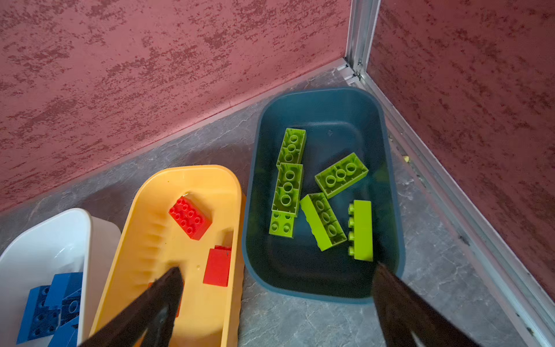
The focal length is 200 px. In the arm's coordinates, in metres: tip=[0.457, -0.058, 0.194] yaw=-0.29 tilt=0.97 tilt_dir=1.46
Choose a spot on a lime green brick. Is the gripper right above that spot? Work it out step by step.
Lime green brick: at (361, 249)
Spot straight below the gripper: (306, 278)
Error right in the image ~ 0.065 m
Error up in the image ~ 0.026 m
Image right, in the arm's axes = (cos(yaw), sin(yaw)) = (cos(-0.29), sin(-0.29)) = (0.958, -0.286)
Image up, in the arm's axes = (-sin(yaw), cos(yaw)) = (0.286, 0.958)
Move = error right * image right + error up * image up = 0.065 * (0.958, -0.286) + 0.026 * (0.286, 0.958) = (0.070, 0.006) m
Target = tip + move = (0.457, -0.058) + (0.070, 0.006) = (0.527, -0.052) m
Distance to move = sqrt(0.070**2 + 0.006**2) = 0.070 m
Lined up (within 0.02 m)? 0.070 >= 0.02, so no
